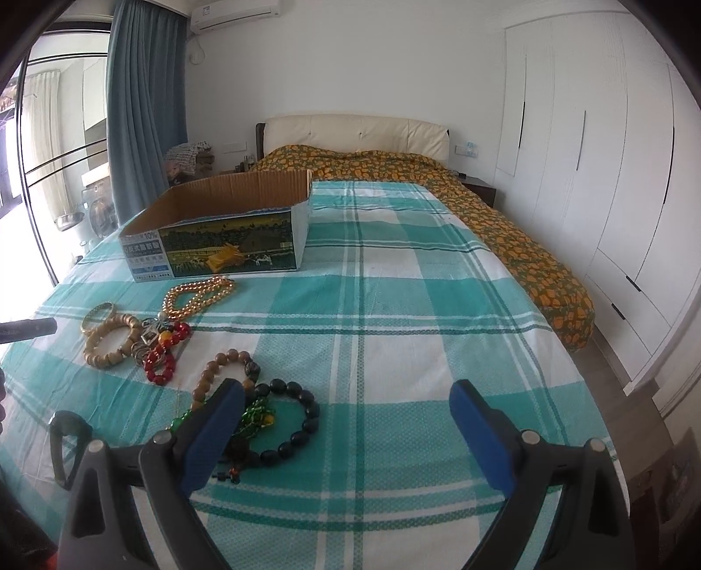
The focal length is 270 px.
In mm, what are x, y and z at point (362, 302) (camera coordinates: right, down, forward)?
(18, -1, 295)

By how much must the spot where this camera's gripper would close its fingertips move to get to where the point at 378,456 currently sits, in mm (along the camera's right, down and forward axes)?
(21, 69, 34)

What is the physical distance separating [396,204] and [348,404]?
484 millimetres

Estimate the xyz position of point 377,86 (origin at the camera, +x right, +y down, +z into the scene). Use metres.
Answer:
(0.287, -1.929, 1.812)

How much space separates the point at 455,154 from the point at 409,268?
255.2cm

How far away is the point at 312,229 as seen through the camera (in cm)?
44.7

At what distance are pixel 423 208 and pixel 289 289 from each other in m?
0.386

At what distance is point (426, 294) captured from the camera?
1.005 ft

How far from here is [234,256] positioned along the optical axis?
321 mm

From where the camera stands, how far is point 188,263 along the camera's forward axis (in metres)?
0.318

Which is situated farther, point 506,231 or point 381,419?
point 506,231

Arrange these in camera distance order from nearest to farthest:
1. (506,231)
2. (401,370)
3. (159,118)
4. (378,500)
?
(378,500) < (401,370) < (506,231) < (159,118)

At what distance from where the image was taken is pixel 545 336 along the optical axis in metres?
0.242

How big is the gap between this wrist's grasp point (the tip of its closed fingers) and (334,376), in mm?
94

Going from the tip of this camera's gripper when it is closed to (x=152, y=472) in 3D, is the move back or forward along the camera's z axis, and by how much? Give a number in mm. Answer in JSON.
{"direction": "back", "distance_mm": 77}

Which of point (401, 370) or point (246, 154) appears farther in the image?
point (246, 154)

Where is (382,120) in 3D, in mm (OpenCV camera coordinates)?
(321, -1584, 1928)

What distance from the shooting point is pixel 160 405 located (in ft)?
0.596

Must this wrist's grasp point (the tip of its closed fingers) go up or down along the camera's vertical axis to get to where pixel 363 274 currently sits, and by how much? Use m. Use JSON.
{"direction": "up", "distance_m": 0.073}

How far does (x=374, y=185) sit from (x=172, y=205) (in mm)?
521

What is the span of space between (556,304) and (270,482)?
1027mm

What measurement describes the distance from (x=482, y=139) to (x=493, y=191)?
0.591m

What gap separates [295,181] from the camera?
0.446 meters

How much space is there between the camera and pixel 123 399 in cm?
17.9

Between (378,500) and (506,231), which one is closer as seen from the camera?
(378,500)

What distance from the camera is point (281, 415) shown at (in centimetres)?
18.8

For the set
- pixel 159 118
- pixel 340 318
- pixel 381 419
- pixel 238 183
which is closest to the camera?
pixel 381 419
